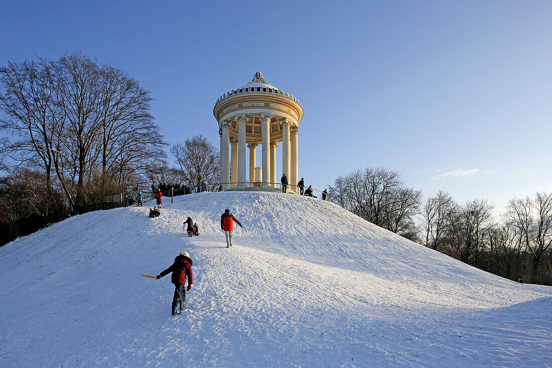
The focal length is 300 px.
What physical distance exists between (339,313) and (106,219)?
54.3 feet

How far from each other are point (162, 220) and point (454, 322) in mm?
15036

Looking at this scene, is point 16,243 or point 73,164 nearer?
point 16,243

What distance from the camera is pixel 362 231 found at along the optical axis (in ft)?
62.9

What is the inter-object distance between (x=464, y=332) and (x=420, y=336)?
75cm

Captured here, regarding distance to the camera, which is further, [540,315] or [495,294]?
[495,294]

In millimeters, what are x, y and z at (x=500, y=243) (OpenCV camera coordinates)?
(27159, 7238, 36062)

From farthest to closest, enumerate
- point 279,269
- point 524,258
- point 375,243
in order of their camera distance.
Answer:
point 524,258 > point 375,243 > point 279,269

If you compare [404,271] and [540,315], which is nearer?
[540,315]

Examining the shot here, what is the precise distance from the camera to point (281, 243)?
15.7 metres

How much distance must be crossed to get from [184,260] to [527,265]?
40.6m

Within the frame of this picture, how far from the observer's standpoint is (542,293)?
13.5 meters

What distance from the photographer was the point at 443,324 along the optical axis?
18.9 feet

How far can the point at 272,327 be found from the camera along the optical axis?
19.2 ft

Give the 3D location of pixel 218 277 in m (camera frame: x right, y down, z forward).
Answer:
(-1.65, 2.68, 8.55)

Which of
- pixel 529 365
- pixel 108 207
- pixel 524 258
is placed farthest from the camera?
pixel 524 258

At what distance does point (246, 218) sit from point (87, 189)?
16311 millimetres

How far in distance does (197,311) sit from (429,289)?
30.1 feet

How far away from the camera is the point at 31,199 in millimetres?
24719

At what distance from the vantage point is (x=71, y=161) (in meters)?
25.5

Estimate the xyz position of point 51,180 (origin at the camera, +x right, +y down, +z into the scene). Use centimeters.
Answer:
(-1945, -26, 2583)

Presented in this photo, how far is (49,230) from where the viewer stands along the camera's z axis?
19.2 meters

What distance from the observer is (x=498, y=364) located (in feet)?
13.2
